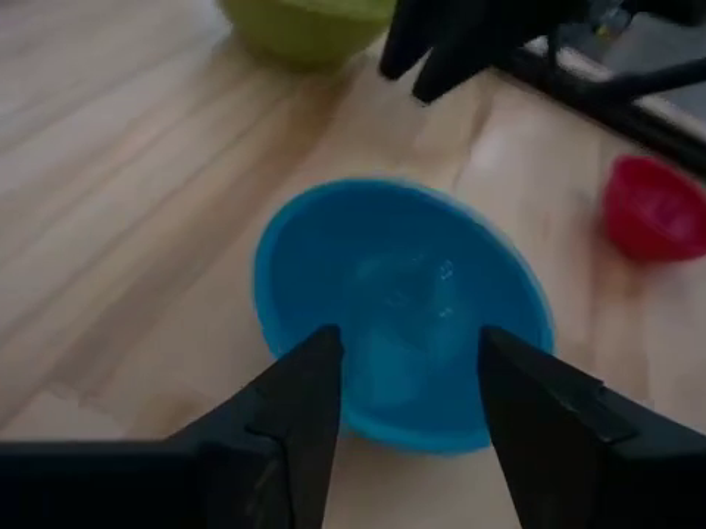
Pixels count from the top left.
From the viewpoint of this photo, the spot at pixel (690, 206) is 0.421 m away.
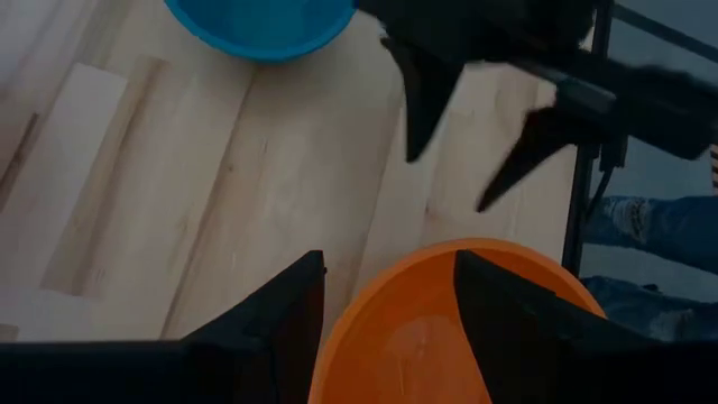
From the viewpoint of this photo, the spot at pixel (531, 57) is 0.158 m away.
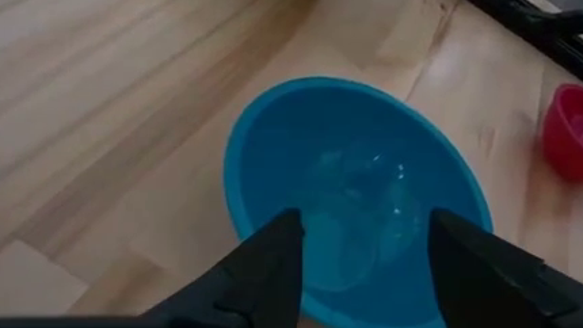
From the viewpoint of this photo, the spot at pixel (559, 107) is 0.387 m away.
